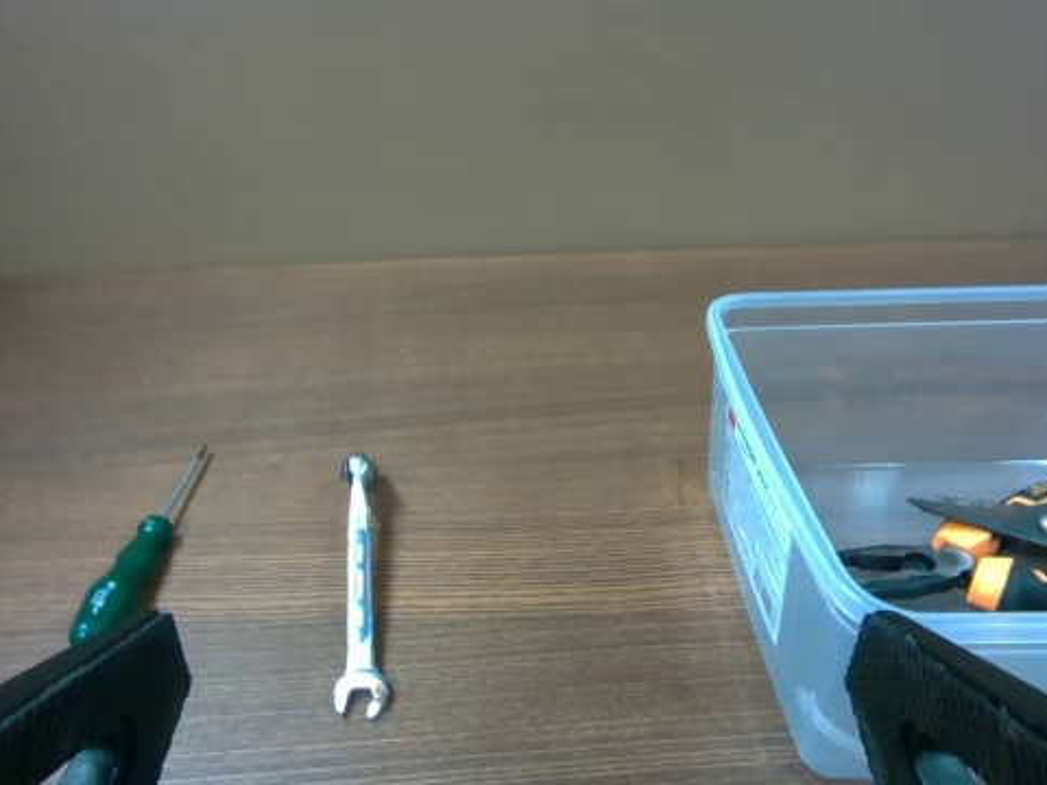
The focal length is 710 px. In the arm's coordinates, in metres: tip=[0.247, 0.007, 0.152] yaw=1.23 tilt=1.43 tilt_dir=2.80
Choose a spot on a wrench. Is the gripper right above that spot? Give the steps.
Wrench: at (363, 677)
Spot straight below the gripper: below the picture
Error right in the picture ≈ -0.065 m
Error up in the picture ≈ 0.103 m
Picture right, in the arm's axes = (cos(yaw), sin(yaw)) = (cos(1.23), sin(1.23)) = (0.334, 0.942)
Picture up, in the arm's axes = (-sin(yaw), cos(yaw)) = (-0.942, 0.334)
Move = error right × picture right + error up × picture up = -0.065 × (0.334, 0.942) + 0.103 × (-0.942, 0.334) = (-0.119, -0.027) m
Target = tip + move = (0.247, 0.007) + (-0.119, -0.027) = (0.128, -0.020) m
Length of the move = √((-0.119)² + (-0.027)²) = 0.122 m
Lined up (within 0.02 m)? 0.122 ≥ 0.02, so no
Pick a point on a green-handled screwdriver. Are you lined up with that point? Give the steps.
Green-handled screwdriver: at (112, 602)
Spot straight below the gripper: below the picture
Error right in the picture ≈ -0.175 m
Error up in the picture ≈ 0.134 m
Picture right, in the arm's axes = (cos(yaw), sin(yaw)) = (cos(1.23), sin(1.23)) = (0.334, 0.942)
Picture up, in the arm's axes = (-sin(yaw), cos(yaw)) = (-0.942, 0.334)
Move = error right × picture right + error up × picture up = -0.175 × (0.334, 0.942) + 0.134 × (-0.942, 0.334) = (-0.185, -0.120) m
Target = tip + move = (0.247, 0.007) + (-0.185, -0.120) = (0.062, -0.113) m
Length of the move = √((-0.185)² + (-0.120)²) = 0.221 m
Lined up (within 0.02 m)? 0.221 ≥ 0.02, so no
